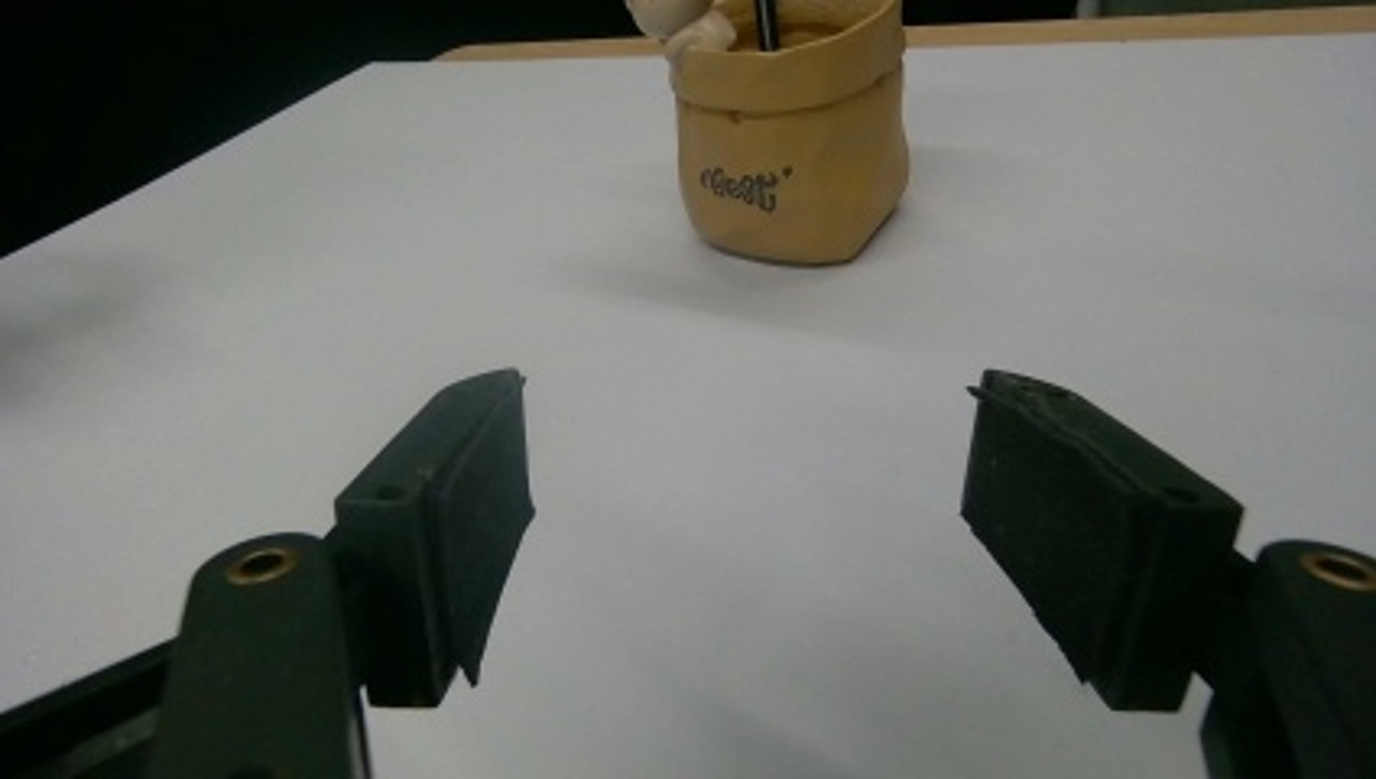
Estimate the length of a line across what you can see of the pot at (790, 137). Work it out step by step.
Real size: about 7.6 cm
Edge pixels: (679, 133), (903, 133)
Apparent size = 903 - 679 = 224 px
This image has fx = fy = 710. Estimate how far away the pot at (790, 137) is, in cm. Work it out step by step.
Distance = focal length * real size / apparent size = 710 * 7.6 / 224 = 24.1 cm
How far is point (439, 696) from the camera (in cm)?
7.3
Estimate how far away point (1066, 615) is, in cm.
7.6
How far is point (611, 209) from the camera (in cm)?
32.5
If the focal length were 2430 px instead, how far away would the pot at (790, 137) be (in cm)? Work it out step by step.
Distance = focal length * real size / apparent size = 2430 * 7.6 / 224 = 82.4 cm
